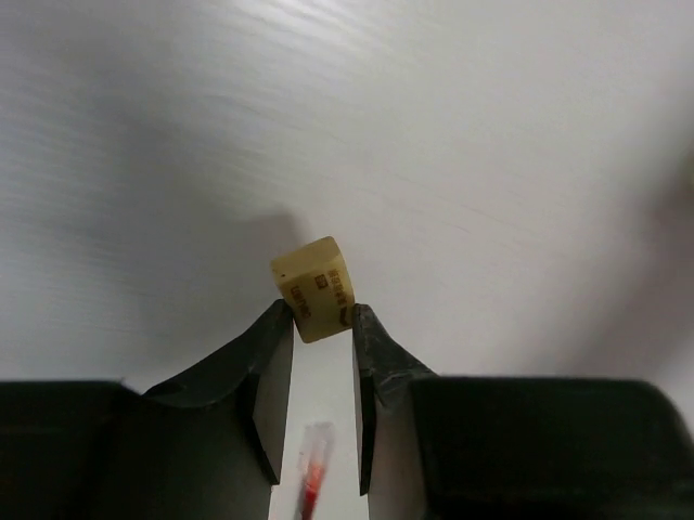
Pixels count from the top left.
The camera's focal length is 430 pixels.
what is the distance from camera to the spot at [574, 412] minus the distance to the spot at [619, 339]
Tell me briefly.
About -257 mm.
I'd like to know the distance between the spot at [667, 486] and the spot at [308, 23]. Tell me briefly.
Somewhere around 129 mm.
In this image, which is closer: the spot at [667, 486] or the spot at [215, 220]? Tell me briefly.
The spot at [667, 486], I think.
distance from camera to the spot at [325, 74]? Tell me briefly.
131 mm or so.
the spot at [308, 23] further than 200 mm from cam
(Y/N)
N.
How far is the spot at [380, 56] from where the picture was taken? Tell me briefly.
Close to 133 mm.
